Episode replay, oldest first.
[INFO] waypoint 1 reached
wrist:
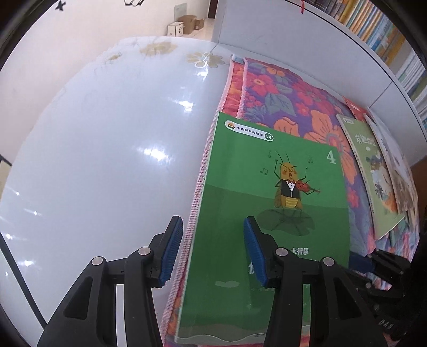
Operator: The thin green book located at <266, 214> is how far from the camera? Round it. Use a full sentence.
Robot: The thin green book located at <266, 214> lies at roughly 0.13 m from the camera.
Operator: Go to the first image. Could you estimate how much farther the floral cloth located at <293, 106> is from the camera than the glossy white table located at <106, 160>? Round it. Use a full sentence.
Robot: The floral cloth located at <293, 106> is farther from the camera than the glossy white table located at <106, 160> by 0.06 m.
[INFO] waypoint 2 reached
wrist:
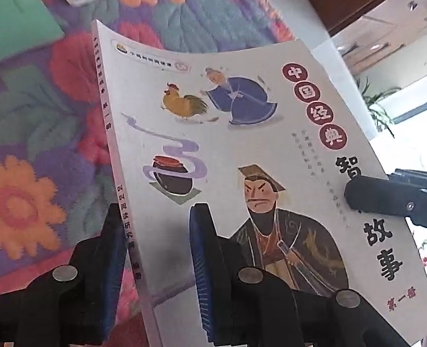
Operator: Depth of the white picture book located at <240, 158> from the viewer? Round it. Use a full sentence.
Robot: The white picture book located at <240, 158> appears at a camera distance of 0.17 m.
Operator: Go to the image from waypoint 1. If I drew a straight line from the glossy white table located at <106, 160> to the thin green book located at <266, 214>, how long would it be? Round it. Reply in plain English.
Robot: Straight-line distance, the glossy white table located at <106, 160> to the thin green book located at <266, 214>: 0.17 m.
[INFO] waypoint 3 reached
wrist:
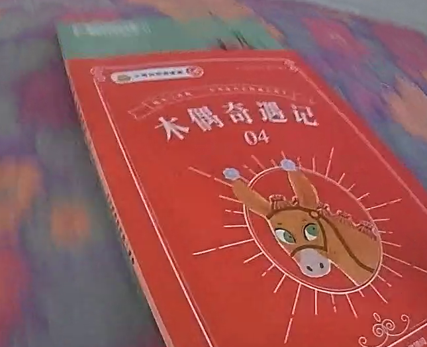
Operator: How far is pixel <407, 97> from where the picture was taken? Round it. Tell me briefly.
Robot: Measured from the camera, pixel <407, 97> is 0.32 m away.
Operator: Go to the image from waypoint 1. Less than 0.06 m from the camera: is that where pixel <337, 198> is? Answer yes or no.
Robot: no
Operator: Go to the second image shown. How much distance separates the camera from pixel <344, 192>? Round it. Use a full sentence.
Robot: From where the picture was taken, pixel <344, 192> is about 0.18 m away.
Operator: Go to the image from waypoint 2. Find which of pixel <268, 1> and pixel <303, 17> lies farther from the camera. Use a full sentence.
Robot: As for pixel <268, 1> and pixel <303, 17>, the farther away is pixel <303, 17>.
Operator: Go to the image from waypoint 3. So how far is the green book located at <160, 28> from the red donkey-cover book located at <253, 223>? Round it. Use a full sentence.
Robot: The green book located at <160, 28> and the red donkey-cover book located at <253, 223> are 0.20 m apart.
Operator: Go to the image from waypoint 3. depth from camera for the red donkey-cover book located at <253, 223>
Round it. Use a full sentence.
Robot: The red donkey-cover book located at <253, 223> lies at roughly 0.17 m from the camera.
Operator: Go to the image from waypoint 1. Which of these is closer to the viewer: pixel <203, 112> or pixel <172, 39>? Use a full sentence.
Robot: The nearer to the camera, of pixel <203, 112> and pixel <172, 39>, is pixel <203, 112>.
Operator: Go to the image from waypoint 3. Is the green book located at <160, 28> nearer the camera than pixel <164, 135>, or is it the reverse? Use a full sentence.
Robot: Weighing the green book located at <160, 28> against pixel <164, 135> for camera distance, the nearer is pixel <164, 135>.
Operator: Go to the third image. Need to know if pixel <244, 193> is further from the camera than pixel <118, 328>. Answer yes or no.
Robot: yes
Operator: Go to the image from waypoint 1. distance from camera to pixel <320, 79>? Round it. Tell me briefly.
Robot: In camera coordinates, pixel <320, 79> has a depth of 0.30 m.
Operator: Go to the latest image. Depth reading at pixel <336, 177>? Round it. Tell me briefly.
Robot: Pixel <336, 177> is at a depth of 0.20 m.
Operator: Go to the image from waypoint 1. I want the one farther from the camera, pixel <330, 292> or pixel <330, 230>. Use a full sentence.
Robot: Measured from the camera, the farther of pixel <330, 292> and pixel <330, 230> is pixel <330, 230>.
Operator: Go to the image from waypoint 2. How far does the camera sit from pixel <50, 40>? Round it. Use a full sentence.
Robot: Seen from the camera, pixel <50, 40> lies at a depth of 0.17 m.
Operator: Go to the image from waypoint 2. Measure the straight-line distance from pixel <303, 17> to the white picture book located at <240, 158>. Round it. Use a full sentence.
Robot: The white picture book located at <240, 158> lies at a distance from pixel <303, 17> of about 0.35 m.
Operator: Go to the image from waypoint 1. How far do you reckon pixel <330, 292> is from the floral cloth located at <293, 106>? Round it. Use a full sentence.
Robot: The distance separating pixel <330, 292> and the floral cloth located at <293, 106> is roughly 0.23 m.
